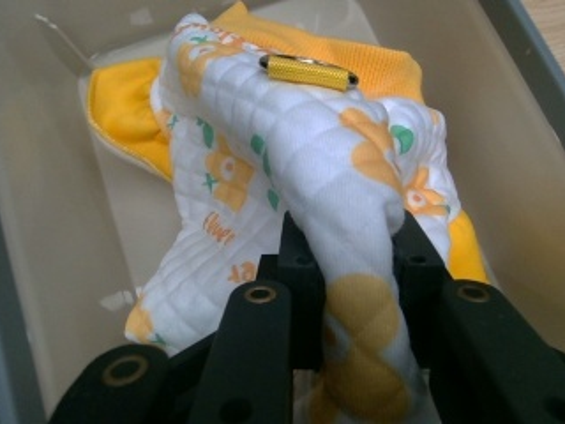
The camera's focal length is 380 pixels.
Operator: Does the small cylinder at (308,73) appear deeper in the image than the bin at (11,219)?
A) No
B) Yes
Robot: A
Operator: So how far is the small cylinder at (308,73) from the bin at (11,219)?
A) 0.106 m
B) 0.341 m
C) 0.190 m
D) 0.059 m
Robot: A
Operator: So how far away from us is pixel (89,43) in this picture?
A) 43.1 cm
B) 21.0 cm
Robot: B
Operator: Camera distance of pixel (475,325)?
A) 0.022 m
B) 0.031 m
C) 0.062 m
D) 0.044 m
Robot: C
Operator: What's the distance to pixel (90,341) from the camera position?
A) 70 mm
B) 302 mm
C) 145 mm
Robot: C
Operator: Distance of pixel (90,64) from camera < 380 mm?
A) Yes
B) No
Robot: A
